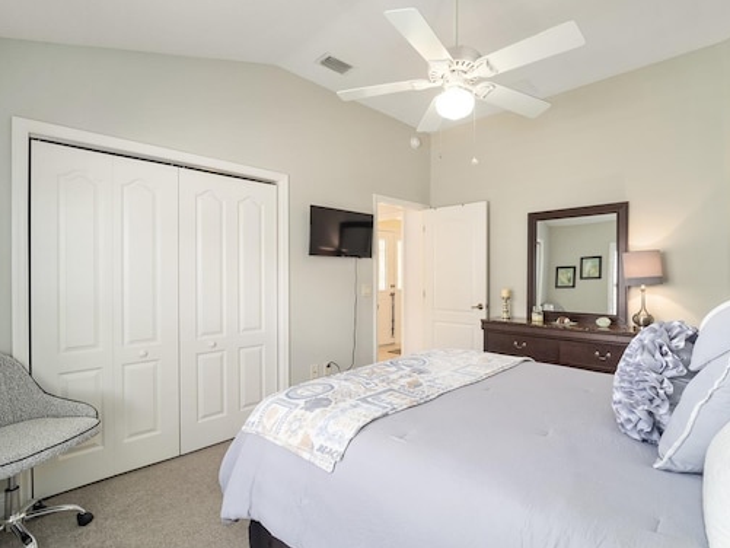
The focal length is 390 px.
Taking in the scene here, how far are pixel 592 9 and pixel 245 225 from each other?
9.49 ft

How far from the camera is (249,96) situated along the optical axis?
3.29 metres

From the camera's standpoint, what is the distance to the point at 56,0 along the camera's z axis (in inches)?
85.4

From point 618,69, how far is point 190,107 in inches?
138

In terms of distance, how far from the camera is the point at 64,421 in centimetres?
224

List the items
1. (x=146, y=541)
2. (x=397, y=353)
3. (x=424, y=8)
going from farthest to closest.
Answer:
(x=397, y=353)
(x=424, y=8)
(x=146, y=541)

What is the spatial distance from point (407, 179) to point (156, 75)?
259cm

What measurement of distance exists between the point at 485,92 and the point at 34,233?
2.72 meters

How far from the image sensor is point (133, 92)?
2761 millimetres

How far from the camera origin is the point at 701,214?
289 cm

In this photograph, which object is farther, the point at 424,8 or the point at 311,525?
the point at 424,8

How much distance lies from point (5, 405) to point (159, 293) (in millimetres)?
977

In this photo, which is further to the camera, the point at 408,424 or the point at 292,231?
the point at 292,231

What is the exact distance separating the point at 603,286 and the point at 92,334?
13.0 ft

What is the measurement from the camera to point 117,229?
2.72m

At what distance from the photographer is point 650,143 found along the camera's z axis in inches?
124

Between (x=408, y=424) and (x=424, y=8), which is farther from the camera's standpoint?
(x=424, y=8)

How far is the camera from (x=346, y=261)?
3954 millimetres

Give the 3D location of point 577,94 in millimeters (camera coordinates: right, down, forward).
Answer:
(2021, -1700, 3580)

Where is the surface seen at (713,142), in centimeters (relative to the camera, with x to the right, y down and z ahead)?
(269, -101, 283)

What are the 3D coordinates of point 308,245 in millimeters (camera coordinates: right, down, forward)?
(-504, -259, 3663)

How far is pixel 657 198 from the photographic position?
3.11 meters

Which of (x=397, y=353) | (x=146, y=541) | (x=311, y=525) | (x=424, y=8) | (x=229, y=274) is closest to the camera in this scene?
(x=311, y=525)
